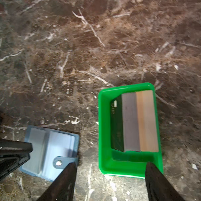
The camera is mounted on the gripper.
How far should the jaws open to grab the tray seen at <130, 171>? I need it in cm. 9.5 centimetres
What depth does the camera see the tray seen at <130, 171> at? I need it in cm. 17.0 centimetres
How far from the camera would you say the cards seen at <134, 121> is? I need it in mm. 173 millimetres
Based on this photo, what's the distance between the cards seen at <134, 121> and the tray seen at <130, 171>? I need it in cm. 7.0 centimetres
